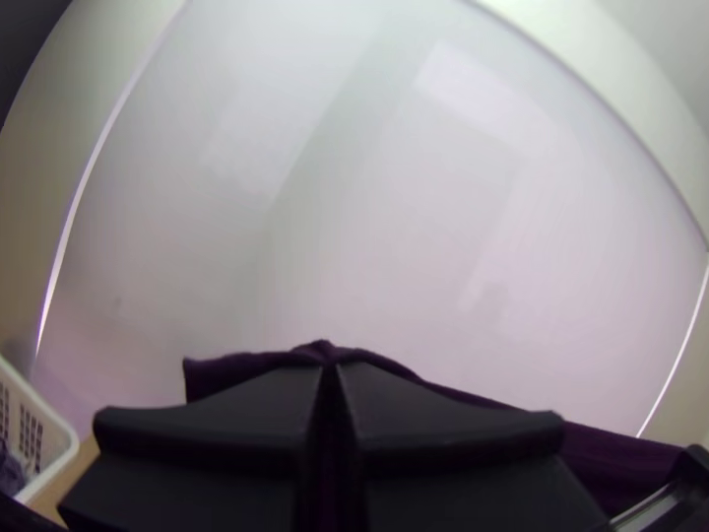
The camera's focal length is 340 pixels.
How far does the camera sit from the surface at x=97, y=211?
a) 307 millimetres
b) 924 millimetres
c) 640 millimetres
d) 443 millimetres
c

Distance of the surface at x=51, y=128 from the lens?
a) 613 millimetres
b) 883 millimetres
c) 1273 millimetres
a

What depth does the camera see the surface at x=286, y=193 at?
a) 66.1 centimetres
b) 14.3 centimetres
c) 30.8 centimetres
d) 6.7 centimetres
a

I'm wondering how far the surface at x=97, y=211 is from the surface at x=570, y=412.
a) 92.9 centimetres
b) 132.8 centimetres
b

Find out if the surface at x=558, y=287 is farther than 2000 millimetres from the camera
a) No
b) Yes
a

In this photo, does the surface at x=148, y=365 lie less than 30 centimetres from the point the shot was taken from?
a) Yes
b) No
b

